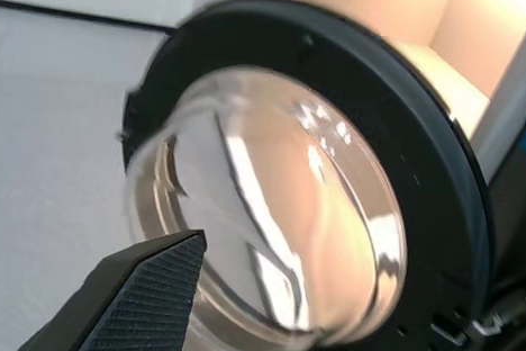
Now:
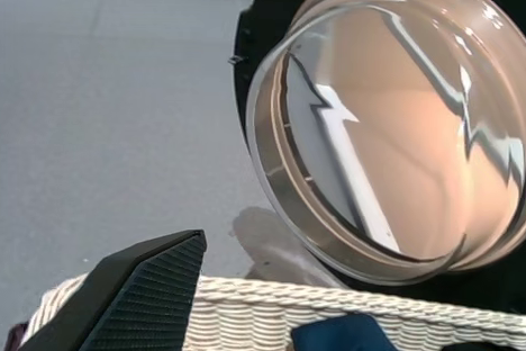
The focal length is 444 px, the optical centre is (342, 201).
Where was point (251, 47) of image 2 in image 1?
[139, 122]
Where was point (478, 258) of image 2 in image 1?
[345, 336]
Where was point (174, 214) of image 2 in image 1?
[64, 270]
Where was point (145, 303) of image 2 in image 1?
on the gripper
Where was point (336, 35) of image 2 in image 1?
[211, 132]
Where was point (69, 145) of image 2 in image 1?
out of view
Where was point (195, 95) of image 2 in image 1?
[99, 140]
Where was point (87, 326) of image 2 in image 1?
on the gripper
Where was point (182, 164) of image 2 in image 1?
[78, 216]
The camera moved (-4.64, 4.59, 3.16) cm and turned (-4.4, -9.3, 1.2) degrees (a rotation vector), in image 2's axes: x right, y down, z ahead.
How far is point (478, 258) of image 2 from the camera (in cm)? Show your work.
In image 1: (345, 336)
Lens distortion: small
Corrected for the turn = (345, 336) rotated by (4.4, 9.3, -1.2) degrees = (420, 300)
Shift in x = 420 - 478 = -58 px
Pixels from centre = 420 - 342 = 78 px
Depth = (focal length * move right - pixels from centre * move ahead) / shift = (444 * (-4.64) - 78 * 3.16) / (-58) = (-2060.16 - 246.48) / (-58) = -2306.64 / (-58) = 39.8 cm
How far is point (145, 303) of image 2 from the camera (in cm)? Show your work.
In image 1: it moves with the camera, so can't triangulate
Depth by eye ≈ 8.3 cm
